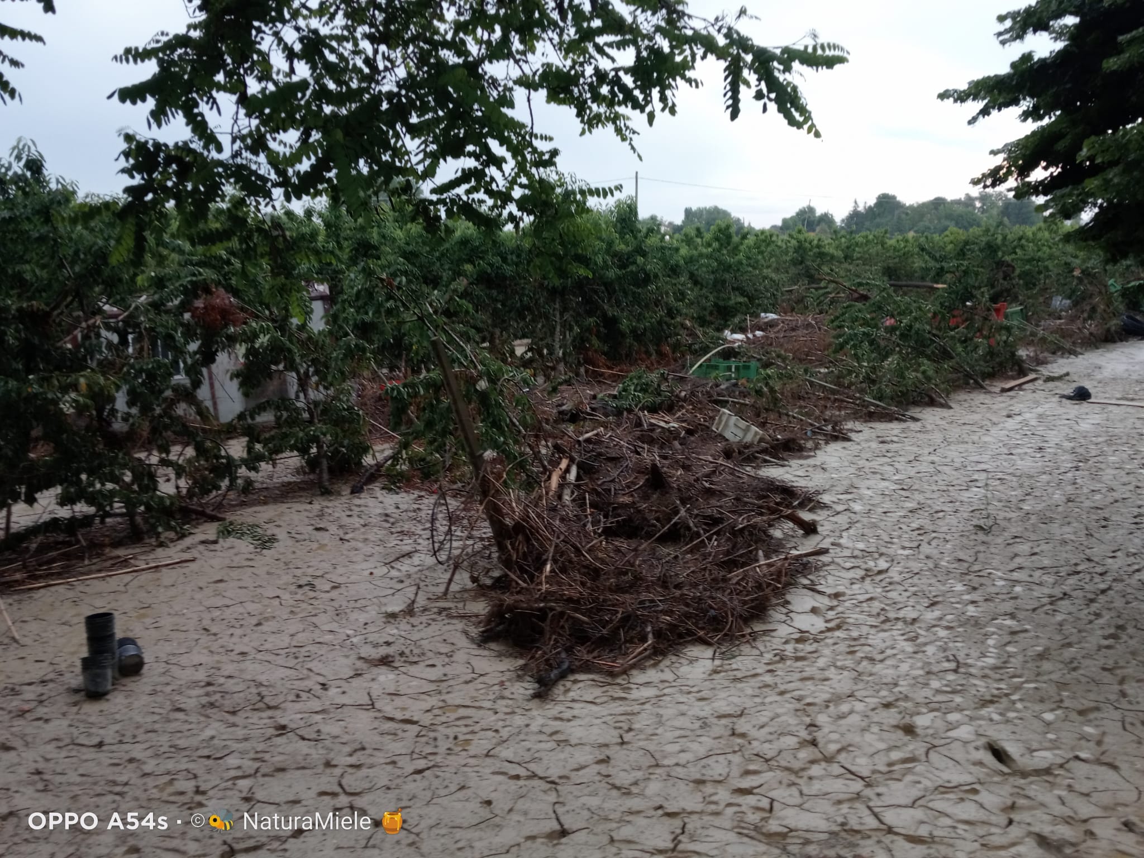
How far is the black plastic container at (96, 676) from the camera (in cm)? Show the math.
Edge pixels: (98, 654), (98, 698)
Actual size ≈ 22.3 cm
Size in the image = 698 − 654 = 44 px
Focal length ≈ 820 px
Distance = focal length × actual size ÷ size in the image = 820 × 22.3 ÷ 44 = 415.6 cm
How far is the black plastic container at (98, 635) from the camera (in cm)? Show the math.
Edge pixels: (99, 612), (103, 656)
Actual size ≈ 22.7 cm
Size in the image = √((103 − 99)² + (656 − 612)²) = 44 px
Distance = focal length × actual size ÷ size in the image = 820 × 22.7 ÷ 44 = 423.0 cm
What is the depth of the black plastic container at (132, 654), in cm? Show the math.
Edge pixels: (128, 637), (128, 676)
Actual size ≈ 21.3 cm
Size in the image = 676 − 637 = 39 px
Distance = focal length × actual size ÷ size in the image = 820 × 21.3 ÷ 39 = 447.8 cm
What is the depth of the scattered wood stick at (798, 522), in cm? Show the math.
Edge pixels: (782, 514), (818, 531)
Actual size ≈ 31.3 cm
Size in the image = √((818 − 782)² + (531 − 514)²) = 40 px
Distance = focal length × actual size ÷ size in the image = 820 × 31.3 ÷ 40 = 641.6 cm
